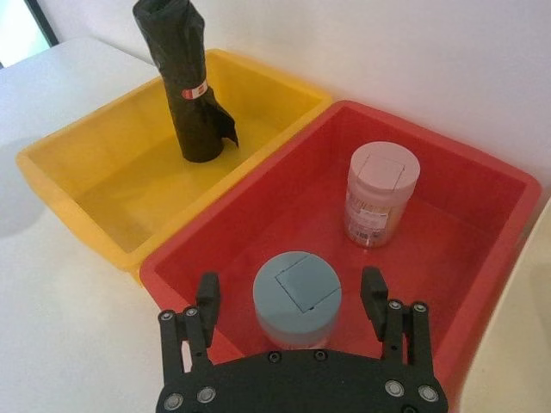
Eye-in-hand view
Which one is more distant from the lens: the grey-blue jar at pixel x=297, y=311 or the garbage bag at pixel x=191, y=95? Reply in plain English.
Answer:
Between the grey-blue jar at pixel x=297, y=311 and the garbage bag at pixel x=191, y=95, the one lying at greater depth is the garbage bag.
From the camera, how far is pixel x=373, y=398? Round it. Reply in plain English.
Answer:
The range from the camera to pixel x=373, y=398 is 10cm.
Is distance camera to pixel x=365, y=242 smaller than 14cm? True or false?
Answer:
False.
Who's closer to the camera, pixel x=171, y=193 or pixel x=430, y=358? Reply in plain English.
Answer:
When pixel x=171, y=193 and pixel x=430, y=358 are compared by distance to the camera, the closer is pixel x=430, y=358.
